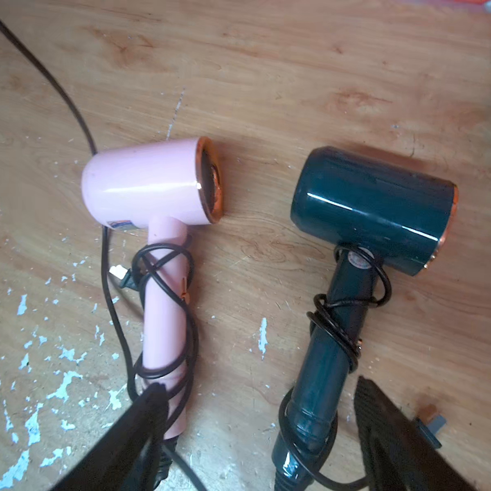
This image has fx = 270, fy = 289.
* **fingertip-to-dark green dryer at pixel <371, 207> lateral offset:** 7 centimetres to the right
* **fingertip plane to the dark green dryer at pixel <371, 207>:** 11 centimetres
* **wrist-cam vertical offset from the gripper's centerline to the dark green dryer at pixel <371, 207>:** 2 centimetres up
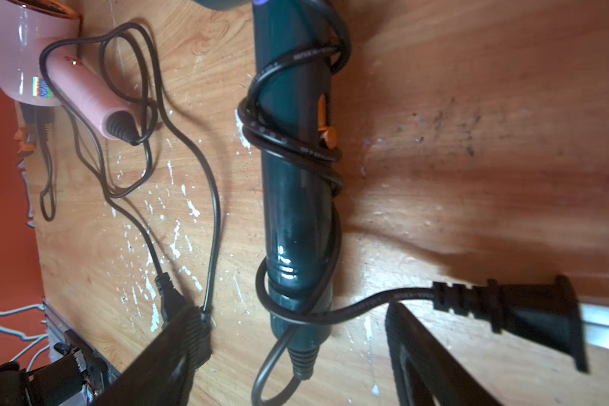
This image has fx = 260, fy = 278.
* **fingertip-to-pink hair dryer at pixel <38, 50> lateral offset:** 30 centimetres to the left
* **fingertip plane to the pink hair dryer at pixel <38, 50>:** 25 centimetres
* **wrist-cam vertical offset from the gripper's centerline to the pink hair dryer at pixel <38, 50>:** 7 centimetres up
